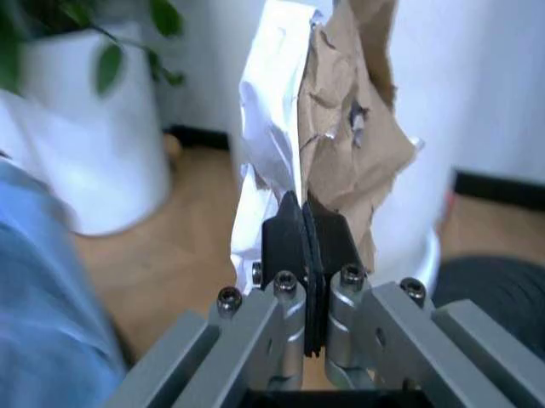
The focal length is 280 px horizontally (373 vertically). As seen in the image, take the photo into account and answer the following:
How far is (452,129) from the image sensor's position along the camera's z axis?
1.154 feet

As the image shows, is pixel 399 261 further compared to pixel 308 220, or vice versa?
pixel 399 261

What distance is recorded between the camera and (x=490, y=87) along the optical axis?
0.692 metres

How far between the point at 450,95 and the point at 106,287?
31.92 inches

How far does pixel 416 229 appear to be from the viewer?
1.351 feet

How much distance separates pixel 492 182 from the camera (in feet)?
2.536

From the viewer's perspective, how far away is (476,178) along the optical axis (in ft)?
2.595

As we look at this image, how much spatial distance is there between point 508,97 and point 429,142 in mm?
538

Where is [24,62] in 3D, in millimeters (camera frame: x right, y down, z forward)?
(-544, -240, 599)

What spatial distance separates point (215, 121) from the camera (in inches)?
46.22

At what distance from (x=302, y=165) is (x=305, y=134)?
0.44 inches

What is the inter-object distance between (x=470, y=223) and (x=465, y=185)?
0.328 feet

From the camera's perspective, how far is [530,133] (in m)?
0.691

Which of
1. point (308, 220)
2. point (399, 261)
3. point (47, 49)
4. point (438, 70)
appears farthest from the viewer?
point (47, 49)

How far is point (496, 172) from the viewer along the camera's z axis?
761 millimetres

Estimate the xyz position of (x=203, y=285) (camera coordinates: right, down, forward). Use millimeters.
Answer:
(-171, 149, 705)

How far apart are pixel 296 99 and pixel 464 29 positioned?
0.930 ft

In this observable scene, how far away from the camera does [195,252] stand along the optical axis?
79.1 centimetres

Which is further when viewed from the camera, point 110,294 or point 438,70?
point 110,294

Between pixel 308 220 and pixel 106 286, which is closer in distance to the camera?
pixel 308 220

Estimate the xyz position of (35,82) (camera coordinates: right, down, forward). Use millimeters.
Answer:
(-555, -220, 639)

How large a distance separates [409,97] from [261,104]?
25.1cm

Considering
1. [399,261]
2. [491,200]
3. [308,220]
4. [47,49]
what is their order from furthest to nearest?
[491,200] > [47,49] > [399,261] > [308,220]
